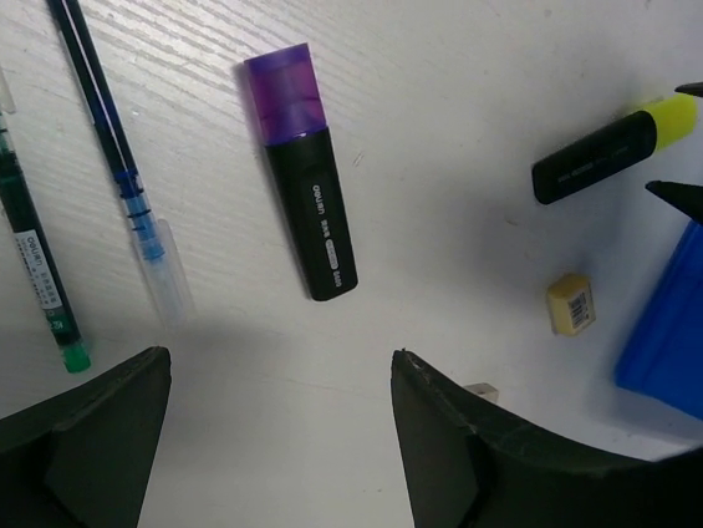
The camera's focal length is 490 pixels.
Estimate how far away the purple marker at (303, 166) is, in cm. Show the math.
True span ≈ 10.2 cm
Edges: (275, 52), (336, 295)
Span in the image = √((336 - 275)² + (295 - 52)²) = 251 px
Depth = focal length × true span / span in the image = 490 × 10.2 / 251 = 19.9 cm
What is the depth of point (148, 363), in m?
0.13
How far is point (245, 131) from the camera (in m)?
0.20
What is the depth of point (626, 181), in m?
0.29
